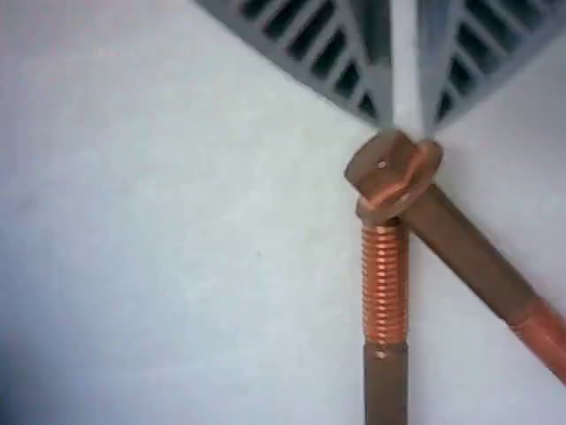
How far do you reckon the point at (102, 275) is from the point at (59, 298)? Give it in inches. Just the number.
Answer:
0.7
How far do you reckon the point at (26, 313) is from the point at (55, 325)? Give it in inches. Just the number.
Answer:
0.5
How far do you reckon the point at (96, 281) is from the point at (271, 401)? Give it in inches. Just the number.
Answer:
3.2
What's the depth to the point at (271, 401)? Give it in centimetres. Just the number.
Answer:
15.1
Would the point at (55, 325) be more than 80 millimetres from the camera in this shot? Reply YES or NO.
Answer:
YES.
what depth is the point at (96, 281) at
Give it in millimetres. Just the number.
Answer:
161
